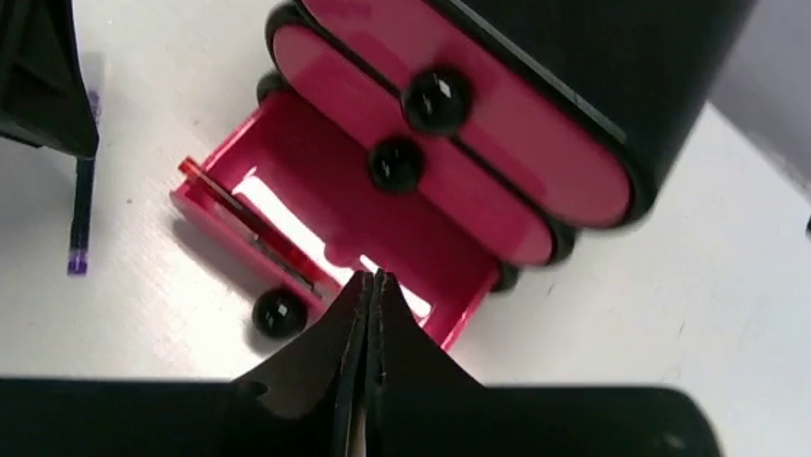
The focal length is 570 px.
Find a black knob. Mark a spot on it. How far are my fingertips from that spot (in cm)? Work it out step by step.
Where the fingertips would meet: at (374, 286), depth ~ 14.9 cm
Black knob: at (438, 96), depth ~ 22.7 cm
Ahead = object depth - fingertip depth = 22.7 - 14.9 = 7.8 cm
Right of the fingertips ~ 2.2 cm
Down from the fingertips ~ -6.6 cm
Straight-line distance = sqrt(ahead**2 + right**2 + down**2) = sqrt(7.8**2 + 2.2**2 + (-6.6)**2) = 10.5 cm
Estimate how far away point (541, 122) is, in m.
0.228
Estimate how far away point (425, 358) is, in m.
0.089
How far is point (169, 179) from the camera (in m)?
0.345
